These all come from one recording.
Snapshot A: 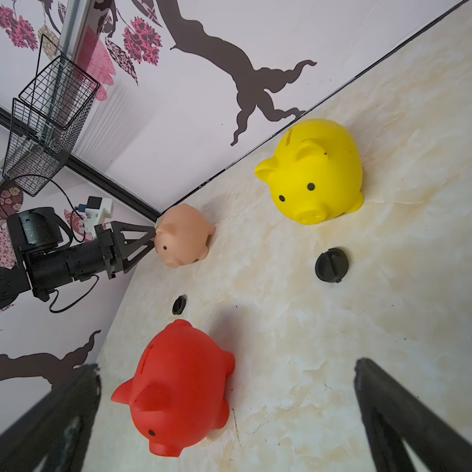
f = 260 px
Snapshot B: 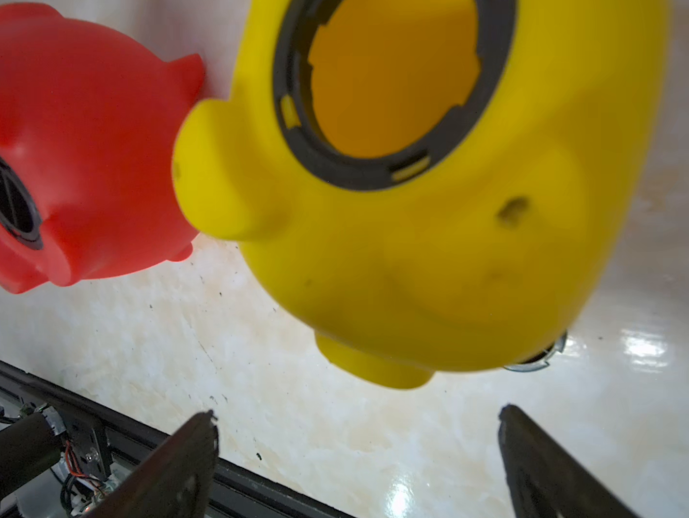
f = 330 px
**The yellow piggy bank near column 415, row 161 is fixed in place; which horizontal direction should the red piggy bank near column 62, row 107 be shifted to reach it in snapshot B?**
right

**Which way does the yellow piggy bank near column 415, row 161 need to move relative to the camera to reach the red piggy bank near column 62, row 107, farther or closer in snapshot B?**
farther

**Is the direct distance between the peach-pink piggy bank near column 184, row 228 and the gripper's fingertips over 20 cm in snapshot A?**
yes

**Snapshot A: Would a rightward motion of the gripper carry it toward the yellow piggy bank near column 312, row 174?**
yes

